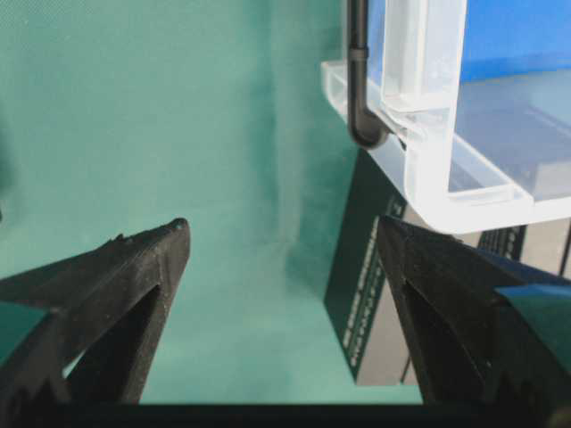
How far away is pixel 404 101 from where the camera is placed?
219mm

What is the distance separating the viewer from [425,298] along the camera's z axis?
0.125 meters

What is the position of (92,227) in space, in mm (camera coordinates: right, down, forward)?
(-126, 12, 387)

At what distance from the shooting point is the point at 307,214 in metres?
0.419

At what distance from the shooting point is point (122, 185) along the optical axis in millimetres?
377

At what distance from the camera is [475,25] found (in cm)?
34.8

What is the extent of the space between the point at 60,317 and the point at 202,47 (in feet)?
0.913

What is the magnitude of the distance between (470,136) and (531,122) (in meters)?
0.046

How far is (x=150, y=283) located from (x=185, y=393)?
1.212ft

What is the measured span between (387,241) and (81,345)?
0.276 feet

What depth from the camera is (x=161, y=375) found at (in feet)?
1.518

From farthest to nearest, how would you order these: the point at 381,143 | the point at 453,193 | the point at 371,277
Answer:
the point at 371,277 > the point at 381,143 > the point at 453,193

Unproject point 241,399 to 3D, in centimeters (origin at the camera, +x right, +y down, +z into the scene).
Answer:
(-3.2, 16.6, 49.4)

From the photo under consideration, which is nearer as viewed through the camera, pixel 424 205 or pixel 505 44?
pixel 424 205

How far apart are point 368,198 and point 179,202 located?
12.9 cm

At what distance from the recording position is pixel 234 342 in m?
0.462

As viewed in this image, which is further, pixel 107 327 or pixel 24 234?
pixel 24 234

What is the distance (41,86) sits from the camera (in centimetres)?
33.6

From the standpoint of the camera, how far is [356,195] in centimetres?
40.2

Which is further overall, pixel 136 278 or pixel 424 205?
pixel 424 205

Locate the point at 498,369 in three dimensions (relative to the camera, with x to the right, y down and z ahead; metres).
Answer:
(0.035, 0.025, 0.090)

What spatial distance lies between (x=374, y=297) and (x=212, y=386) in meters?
0.188

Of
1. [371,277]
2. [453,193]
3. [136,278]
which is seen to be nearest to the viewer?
[136,278]
